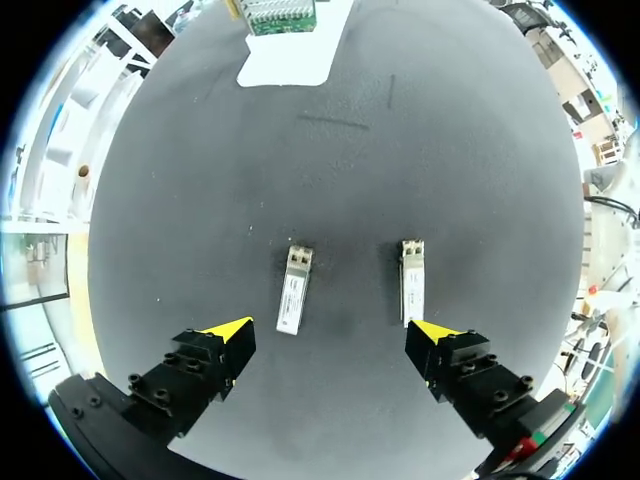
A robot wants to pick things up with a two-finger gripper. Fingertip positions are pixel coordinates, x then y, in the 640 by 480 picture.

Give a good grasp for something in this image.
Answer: [[268, 284], [323, 297]]

